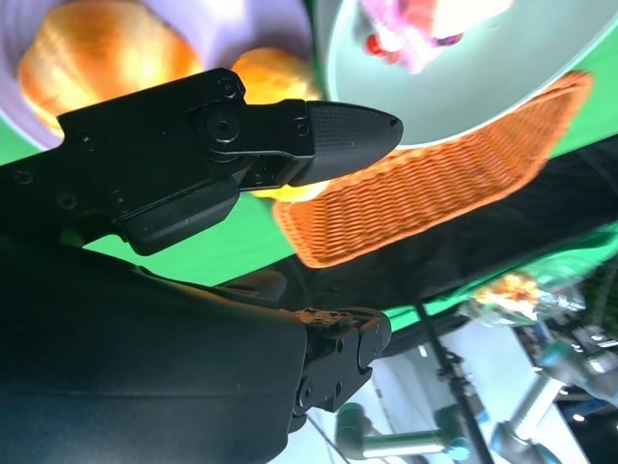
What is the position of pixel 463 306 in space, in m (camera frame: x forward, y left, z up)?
(1.109, -0.442, -0.225)

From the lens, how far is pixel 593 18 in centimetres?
26.2

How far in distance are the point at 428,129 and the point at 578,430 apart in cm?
495.5

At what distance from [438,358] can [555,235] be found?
0.417m

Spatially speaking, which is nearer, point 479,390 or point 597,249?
point 597,249

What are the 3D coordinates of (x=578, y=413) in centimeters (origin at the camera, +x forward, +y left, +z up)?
(389.8, -278.1, -191.2)

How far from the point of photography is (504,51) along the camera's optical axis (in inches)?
11.79

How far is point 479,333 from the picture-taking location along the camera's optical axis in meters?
1.816

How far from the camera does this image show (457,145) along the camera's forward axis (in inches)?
18.22

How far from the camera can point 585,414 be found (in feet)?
12.656

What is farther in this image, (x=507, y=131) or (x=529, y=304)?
(x=529, y=304)

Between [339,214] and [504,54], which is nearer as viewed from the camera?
[504,54]

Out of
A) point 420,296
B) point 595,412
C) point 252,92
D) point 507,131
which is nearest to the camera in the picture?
point 252,92

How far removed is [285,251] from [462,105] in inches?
13.50

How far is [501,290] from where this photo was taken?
0.940 meters

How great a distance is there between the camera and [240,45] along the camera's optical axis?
10.27 inches

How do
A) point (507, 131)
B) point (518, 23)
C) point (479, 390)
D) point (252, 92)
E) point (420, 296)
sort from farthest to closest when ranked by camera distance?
point (479, 390)
point (420, 296)
point (507, 131)
point (518, 23)
point (252, 92)

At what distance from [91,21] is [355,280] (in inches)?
30.48

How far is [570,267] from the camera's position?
0.957 meters

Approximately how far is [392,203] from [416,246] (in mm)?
516

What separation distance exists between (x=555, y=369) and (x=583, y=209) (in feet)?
2.331

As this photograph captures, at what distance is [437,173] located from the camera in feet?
1.507

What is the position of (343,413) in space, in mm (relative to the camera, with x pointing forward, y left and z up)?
(1457, -113, -710)
